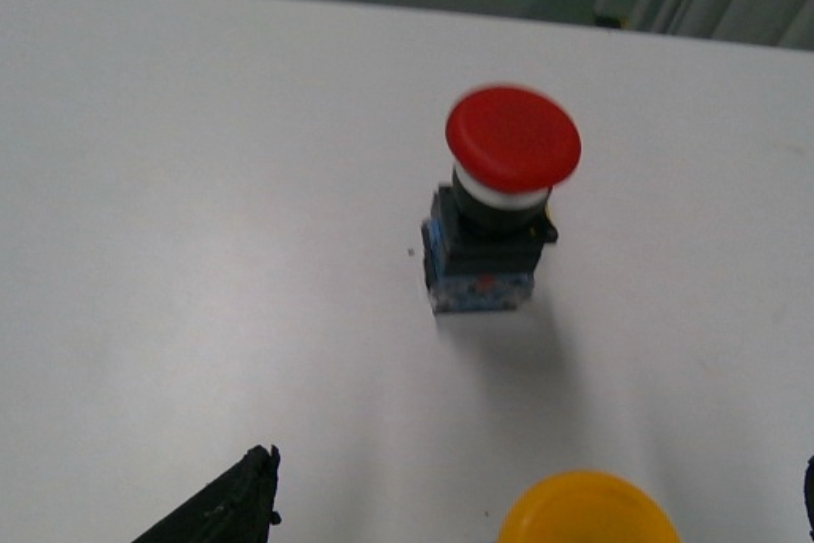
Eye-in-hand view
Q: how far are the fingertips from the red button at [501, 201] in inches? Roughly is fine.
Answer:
4
